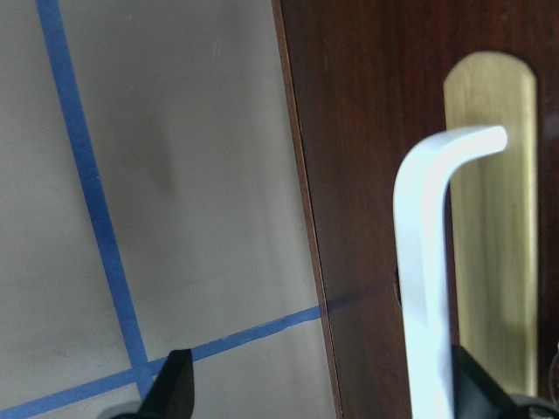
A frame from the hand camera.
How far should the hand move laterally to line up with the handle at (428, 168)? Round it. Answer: right by 0.03 m
